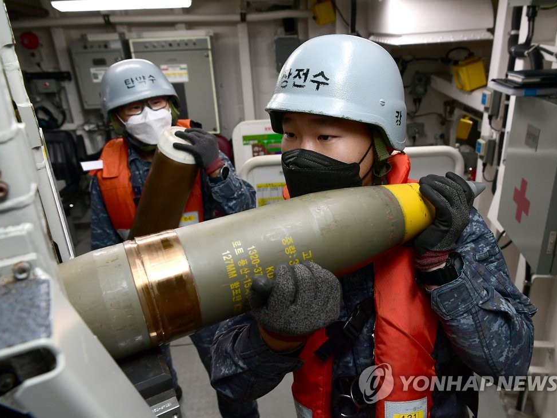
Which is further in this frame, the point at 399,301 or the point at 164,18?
the point at 164,18

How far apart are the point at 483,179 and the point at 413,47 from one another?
186cm

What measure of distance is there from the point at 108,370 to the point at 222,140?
12.5ft

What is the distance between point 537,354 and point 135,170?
2620 mm

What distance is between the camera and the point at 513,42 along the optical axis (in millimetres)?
2241

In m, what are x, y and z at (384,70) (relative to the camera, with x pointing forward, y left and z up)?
(1.08, -0.31, 0.40)

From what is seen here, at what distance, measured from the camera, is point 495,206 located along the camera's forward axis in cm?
242

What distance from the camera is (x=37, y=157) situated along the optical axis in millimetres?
1032

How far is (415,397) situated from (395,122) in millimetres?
757

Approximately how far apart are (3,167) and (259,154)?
2.93 metres

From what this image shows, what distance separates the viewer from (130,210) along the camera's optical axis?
79.5 inches

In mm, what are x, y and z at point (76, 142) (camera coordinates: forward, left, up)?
(4373, 2366, 776)

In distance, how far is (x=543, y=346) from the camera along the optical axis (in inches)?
81.1

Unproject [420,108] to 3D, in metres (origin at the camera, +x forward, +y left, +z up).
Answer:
(4.26, -1.63, 1.14)

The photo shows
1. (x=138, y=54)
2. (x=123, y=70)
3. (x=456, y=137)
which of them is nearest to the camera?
(x=123, y=70)

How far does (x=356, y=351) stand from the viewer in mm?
1047

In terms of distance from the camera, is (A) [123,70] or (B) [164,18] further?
(B) [164,18]

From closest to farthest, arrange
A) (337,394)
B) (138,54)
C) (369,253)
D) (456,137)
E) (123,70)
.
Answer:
1. (369,253)
2. (337,394)
3. (123,70)
4. (456,137)
5. (138,54)

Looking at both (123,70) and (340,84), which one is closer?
(340,84)

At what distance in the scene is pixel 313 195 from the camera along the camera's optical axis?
0.91 meters

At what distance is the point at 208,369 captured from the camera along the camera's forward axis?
2173mm

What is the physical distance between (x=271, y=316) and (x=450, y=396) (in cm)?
71

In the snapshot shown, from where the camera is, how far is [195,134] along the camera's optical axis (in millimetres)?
1588
